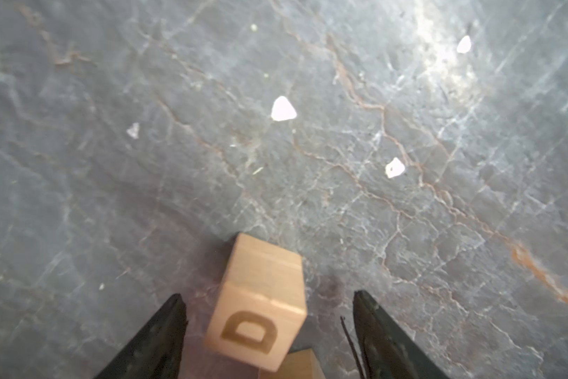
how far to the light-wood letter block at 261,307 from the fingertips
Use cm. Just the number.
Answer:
1.6
